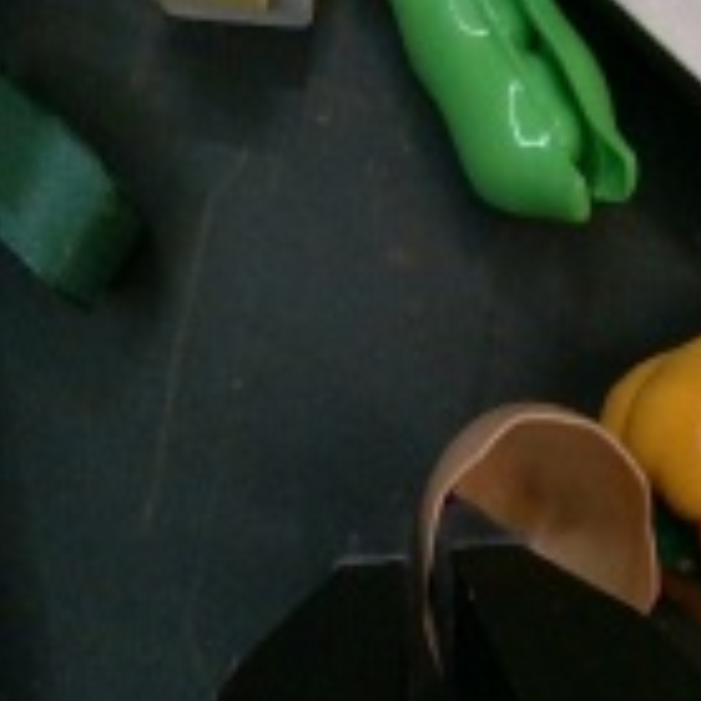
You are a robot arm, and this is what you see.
1. Compute the depth of the green pea pod at x=461, y=7 in camera coordinates. [cm] Answer in a sentence.
The depth of the green pea pod at x=461, y=7 is 16.5 cm.
2. From the camera's point of view, is pixel x=73, y=416 more than 33 cm away? Write 1 for yes and 0 for no.
0
3. How much distance separates the camera from pixel x=350, y=365 in cm? Answer in a sentence.
The camera depth at pixel x=350, y=365 is 19.2 cm.
4. Does pixel x=481, y=2 appear closer to the camera than pixel x=289, y=189 in this picture? Write 1 for yes and 0 for no.
1
5. Check whether the distance from the camera to pixel x=284, y=133 is below 10 cm. Write 1 for yes and 0 for no.
0
6. Pixel x=249, y=63 is how far from the camera in cm? Answer in a sentence.
The depth of pixel x=249, y=63 is 19.6 cm.
